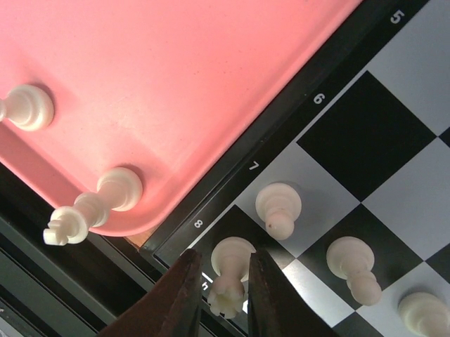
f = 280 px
1. Can you tell whether the cream-white pawn at <350, 259> is broader than 4 centimeters? Write 1 for yes and 0 for no.
0
2. So how far away from us is the pink tray at <157, 83> in this picture in centimetres?
11.1 centimeters
3. What is the distance between the camera and the cream-white pawn at <350, 259> in centimetres?
9.2 centimeters
